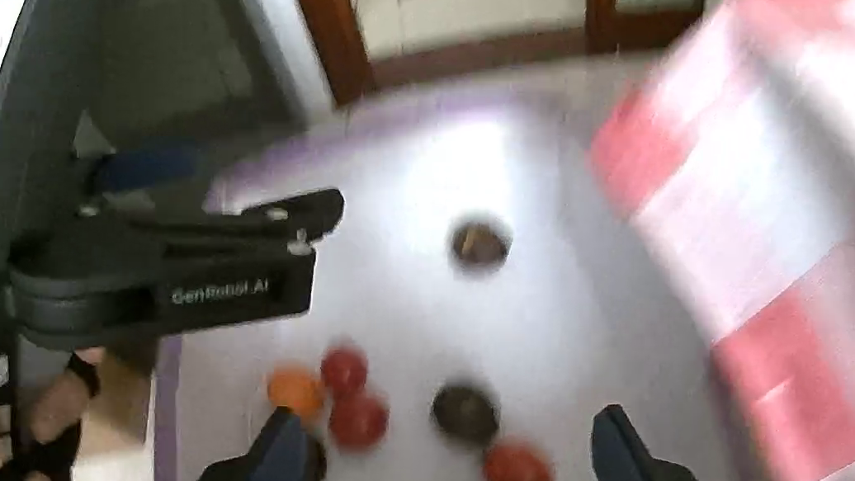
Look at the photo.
### Compute the depth of the tomato at x=517, y=471 in camera coordinates.
A. 0.614 m B. 0.279 m
B. 0.279 m

### How far should the jaws open to grab the dark fruit at x=461, y=412?
A. 0.043 m B. 0.070 m
A. 0.043 m

### Tell me how far into the scene the small orange sits, measured from the camera.
A. 0.162 m B. 1.321 m C. 0.657 m D. 0.327 m
D. 0.327 m

### Tell me the distance between the camera and the dark fruit at x=461, y=412.
A. 0.155 m B. 0.307 m
B. 0.307 m

